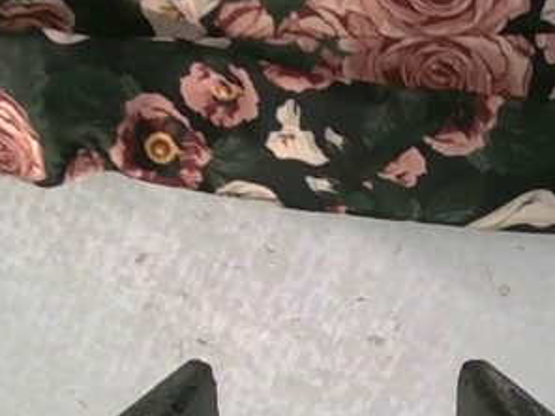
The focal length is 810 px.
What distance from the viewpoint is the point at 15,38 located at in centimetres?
17.0

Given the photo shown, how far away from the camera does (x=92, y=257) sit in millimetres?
202

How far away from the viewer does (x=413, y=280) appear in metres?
0.190

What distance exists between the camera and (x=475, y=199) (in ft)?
0.562

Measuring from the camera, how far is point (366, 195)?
0.573ft

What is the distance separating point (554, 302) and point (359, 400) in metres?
0.054

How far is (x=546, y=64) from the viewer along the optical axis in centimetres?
16.5

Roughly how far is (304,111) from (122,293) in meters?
0.070

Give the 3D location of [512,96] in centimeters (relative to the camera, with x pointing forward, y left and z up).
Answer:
(16.7, -4.9, 2.3)

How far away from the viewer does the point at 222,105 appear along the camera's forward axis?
17.7 cm

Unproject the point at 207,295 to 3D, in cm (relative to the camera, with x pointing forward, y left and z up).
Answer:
(20.0, 1.7, -2.2)

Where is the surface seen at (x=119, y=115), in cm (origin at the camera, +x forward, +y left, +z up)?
(17.5, 3.3, 1.9)

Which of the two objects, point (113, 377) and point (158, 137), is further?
point (113, 377)

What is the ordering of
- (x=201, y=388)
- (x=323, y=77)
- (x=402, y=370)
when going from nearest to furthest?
(x=201, y=388), (x=323, y=77), (x=402, y=370)

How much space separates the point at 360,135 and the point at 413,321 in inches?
2.04

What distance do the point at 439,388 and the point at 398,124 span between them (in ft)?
0.236

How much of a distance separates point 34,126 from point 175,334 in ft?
0.209

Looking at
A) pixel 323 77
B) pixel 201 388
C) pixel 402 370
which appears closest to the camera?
pixel 201 388

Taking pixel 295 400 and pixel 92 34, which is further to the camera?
pixel 295 400

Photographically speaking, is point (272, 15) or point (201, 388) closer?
point (201, 388)

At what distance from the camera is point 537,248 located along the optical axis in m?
0.182

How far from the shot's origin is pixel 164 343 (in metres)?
0.206

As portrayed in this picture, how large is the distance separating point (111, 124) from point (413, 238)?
2.82 inches
